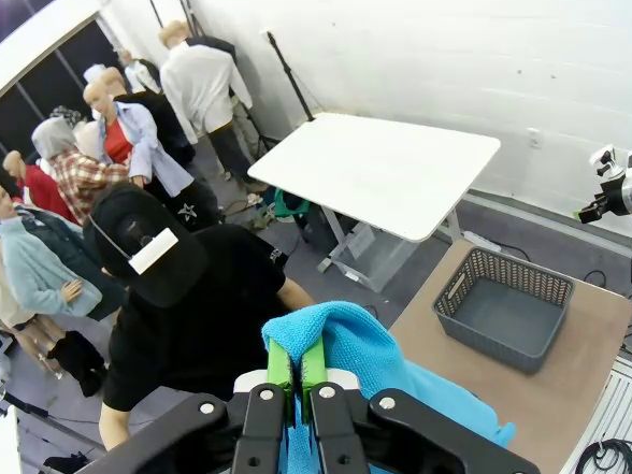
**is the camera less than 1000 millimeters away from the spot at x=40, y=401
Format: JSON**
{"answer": false}

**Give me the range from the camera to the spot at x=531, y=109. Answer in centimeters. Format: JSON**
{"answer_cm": 166.5}

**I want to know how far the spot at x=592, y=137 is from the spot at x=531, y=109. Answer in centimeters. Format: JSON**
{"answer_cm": 34.4}

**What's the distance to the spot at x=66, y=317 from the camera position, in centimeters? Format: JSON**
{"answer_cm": 345.9}

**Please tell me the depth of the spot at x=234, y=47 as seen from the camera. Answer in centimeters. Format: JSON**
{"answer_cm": 317.4}

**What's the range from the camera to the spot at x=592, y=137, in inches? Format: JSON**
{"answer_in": 58.5}

